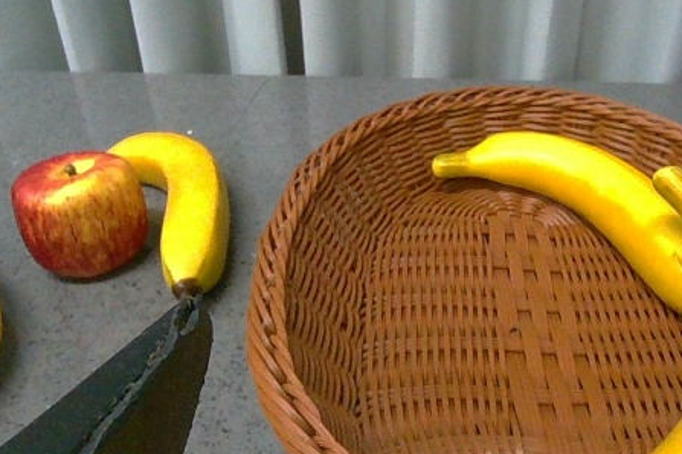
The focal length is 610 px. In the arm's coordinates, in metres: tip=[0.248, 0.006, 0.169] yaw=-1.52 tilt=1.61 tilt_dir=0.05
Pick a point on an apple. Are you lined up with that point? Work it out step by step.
Apple: at (80, 214)
Where the gripper would land if it went straight down: below the image
Error right in the image ≈ -0.180 m
Error up in the image ≈ 0.203 m
Image right, in the arm's axes = (cos(yaw), sin(yaw)) = (cos(-1.52), sin(-1.52)) = (0.051, -0.999)
Image up, in the arm's axes = (-sin(yaw), cos(yaw)) = (0.999, 0.051)
Move = error right × image right + error up × image up = -0.180 × (0.051, -0.999) + 0.203 × (0.999, 0.051) = (0.194, 0.190) m
Target = tip + move = (0.248, 0.006) + (0.194, 0.190) = (0.442, 0.196) m
Length of the move = √(0.194² + 0.190²) = 0.272 m
Lined up (within 0.02 m)? 0.272 ≥ 0.02, so no
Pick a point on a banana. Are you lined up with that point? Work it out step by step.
Banana: at (186, 200)
Where the gripper would land if it went straight down: below the image
Error right in the image ≈ -0.131 m
Error up in the image ≈ 0.234 m
Image right, in the arm's axes = (cos(yaw), sin(yaw)) = (cos(-1.52), sin(-1.52)) = (0.051, -0.999)
Image up, in the arm's axes = (-sin(yaw), cos(yaw)) = (0.999, 0.051)
Move = error right × image right + error up × image up = -0.131 × (0.051, -0.999) + 0.234 × (0.999, 0.051) = (0.227, 0.143) m
Target = tip + move = (0.248, 0.006) + (0.227, 0.143) = (0.475, 0.149) m
Length of the move = √(0.227² + 0.143²) = 0.268 m
Lined up (within 0.02 m)? 0.268 ≥ 0.02, so no
